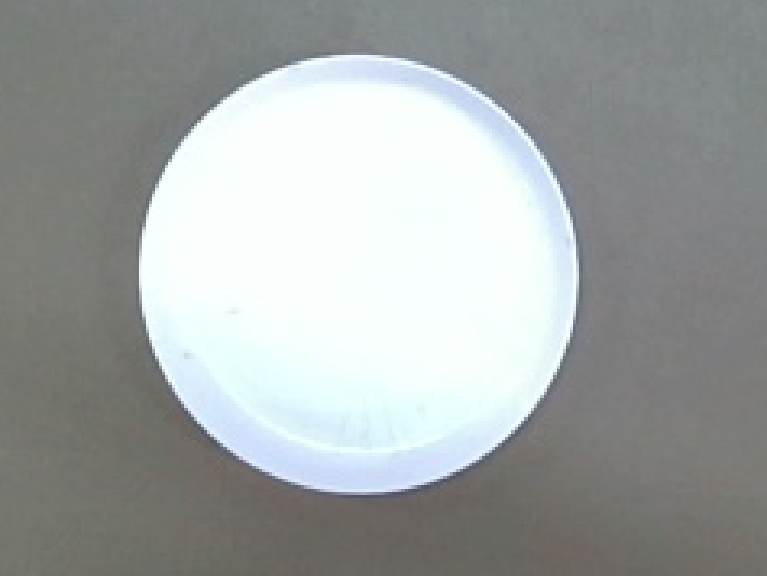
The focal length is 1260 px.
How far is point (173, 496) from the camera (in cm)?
56.2
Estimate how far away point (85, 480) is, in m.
0.562
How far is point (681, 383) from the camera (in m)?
0.550
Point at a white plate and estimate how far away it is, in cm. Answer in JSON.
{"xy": [357, 273], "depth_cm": 54.4}
